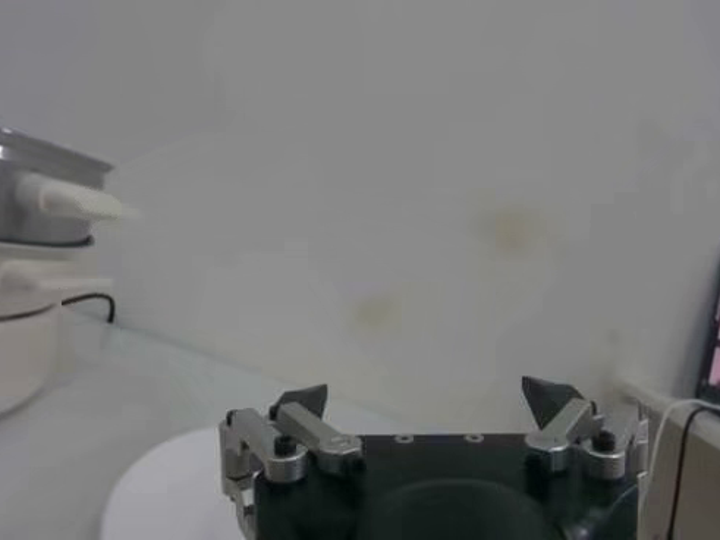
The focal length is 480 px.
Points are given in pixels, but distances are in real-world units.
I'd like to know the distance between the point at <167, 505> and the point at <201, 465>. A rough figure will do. 0.06 m.
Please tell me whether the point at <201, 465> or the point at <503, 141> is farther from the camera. The point at <503, 141>.
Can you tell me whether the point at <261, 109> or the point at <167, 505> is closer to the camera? The point at <167, 505>.
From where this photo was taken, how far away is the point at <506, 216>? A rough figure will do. 0.70 m.
